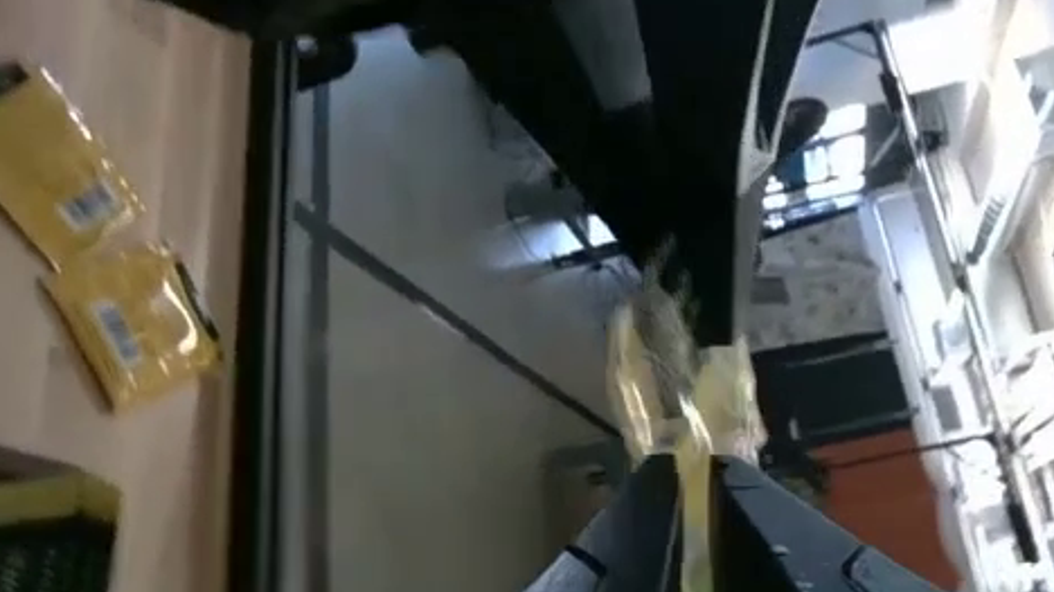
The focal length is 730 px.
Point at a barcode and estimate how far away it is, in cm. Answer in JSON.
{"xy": [93, 205], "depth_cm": 32.3}
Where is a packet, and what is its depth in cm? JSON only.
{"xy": [3, 118], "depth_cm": 29.4}
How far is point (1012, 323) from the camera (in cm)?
423.8
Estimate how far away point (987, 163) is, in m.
4.205
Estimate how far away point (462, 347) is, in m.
2.681
